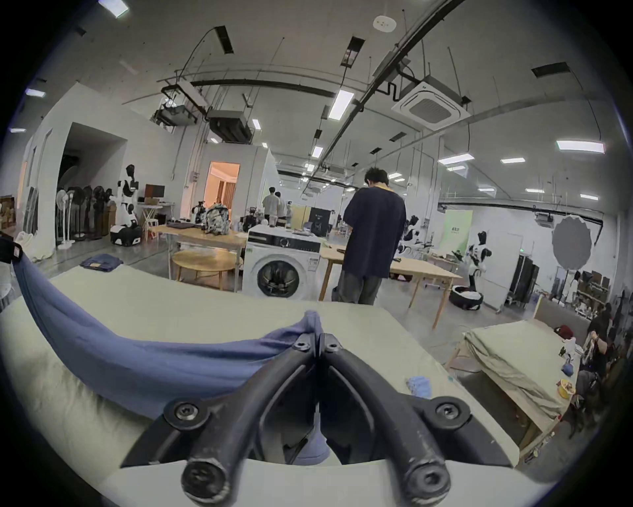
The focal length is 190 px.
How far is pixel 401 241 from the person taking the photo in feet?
13.786

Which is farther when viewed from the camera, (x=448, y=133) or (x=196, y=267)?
(x=448, y=133)

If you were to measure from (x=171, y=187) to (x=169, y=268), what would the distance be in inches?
190.68

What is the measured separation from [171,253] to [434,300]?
414.9 centimetres

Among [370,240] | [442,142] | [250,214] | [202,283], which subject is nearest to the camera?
[370,240]

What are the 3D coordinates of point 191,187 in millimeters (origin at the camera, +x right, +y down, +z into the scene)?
(-4173, -2198, 5112)

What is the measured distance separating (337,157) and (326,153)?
2.305 metres

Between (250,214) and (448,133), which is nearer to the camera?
(250,214)

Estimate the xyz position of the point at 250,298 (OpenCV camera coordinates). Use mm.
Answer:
(-350, 237, 937)

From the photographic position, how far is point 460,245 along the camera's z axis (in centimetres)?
374.2

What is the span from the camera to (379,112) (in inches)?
201.01

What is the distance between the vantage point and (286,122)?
281.47 inches

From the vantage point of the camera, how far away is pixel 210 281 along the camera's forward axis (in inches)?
84.92

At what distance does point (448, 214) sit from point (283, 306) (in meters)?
5.515

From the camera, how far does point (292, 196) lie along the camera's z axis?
333.74 inches

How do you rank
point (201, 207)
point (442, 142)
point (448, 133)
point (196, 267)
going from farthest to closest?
1. point (442, 142)
2. point (448, 133)
3. point (201, 207)
4. point (196, 267)

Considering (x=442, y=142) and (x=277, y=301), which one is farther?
(x=442, y=142)

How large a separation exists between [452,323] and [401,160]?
22.392 feet

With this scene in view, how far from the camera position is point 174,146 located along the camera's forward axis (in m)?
4.253

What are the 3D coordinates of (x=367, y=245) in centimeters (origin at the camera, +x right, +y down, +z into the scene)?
(35.3, -5.4, 127.0)

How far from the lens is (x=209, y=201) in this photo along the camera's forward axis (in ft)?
19.540

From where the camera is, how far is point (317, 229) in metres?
8.075

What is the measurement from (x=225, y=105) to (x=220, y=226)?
6715 mm
